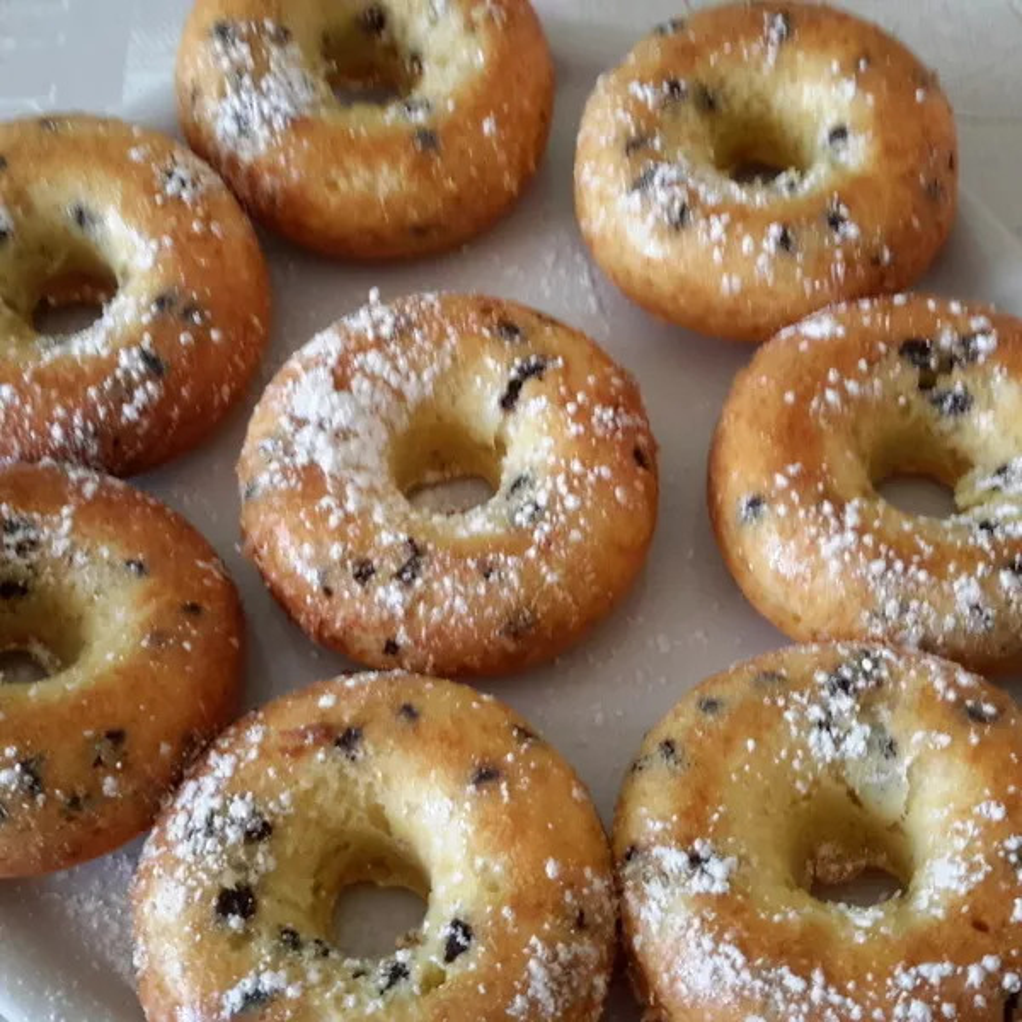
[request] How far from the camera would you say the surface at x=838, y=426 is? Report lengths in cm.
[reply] 36.9 cm
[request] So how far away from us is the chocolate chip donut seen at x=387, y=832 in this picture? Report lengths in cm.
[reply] 34.1 cm
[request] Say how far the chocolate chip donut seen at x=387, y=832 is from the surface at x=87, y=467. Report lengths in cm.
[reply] 9.4 cm
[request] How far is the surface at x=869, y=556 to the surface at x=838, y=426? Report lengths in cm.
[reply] 2.9 cm
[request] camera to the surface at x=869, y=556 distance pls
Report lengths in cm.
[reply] 35.4 cm
